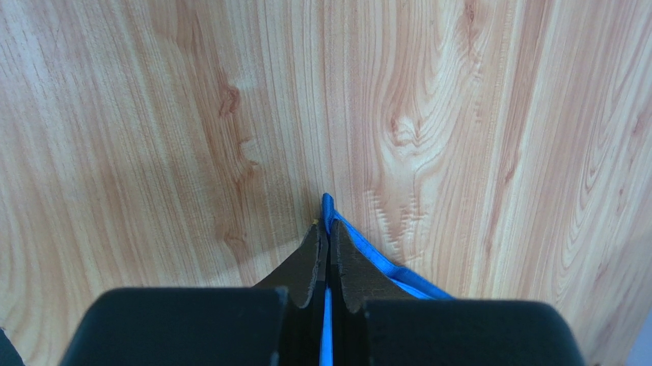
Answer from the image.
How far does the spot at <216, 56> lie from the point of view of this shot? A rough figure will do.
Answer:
Estimated at 111 mm.
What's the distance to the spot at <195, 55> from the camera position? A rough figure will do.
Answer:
108 mm or so.
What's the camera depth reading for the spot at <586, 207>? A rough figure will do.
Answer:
Maybe 292 mm.
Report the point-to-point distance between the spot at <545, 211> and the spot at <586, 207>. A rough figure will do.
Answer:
Just about 68 mm.
